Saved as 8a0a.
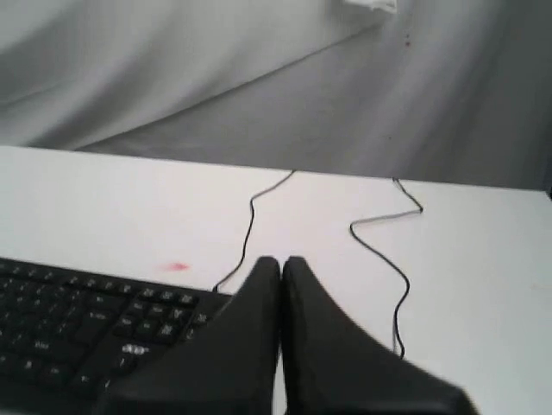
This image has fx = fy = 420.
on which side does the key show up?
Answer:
left
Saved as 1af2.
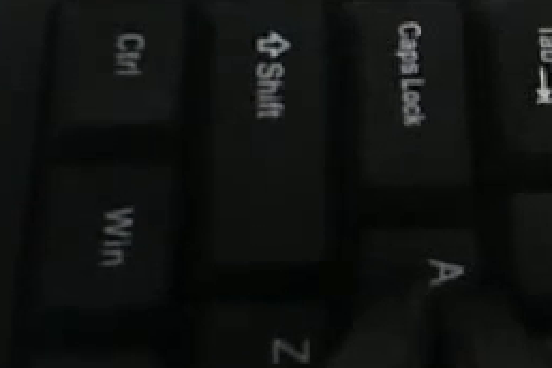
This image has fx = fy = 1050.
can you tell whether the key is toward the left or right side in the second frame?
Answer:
left
